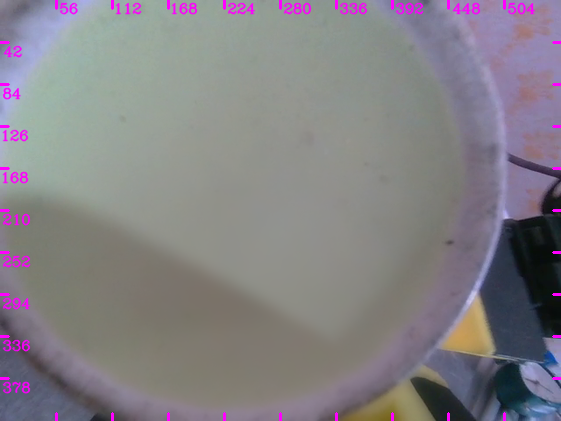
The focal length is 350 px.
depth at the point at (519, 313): 149 mm.
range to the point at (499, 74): 563 mm.
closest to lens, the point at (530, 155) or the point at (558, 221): The point at (558, 221).
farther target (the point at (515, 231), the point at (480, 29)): The point at (480, 29).
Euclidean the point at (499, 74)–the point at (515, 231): 525 mm.
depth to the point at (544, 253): 169 mm.
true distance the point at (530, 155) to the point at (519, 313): 541 mm.
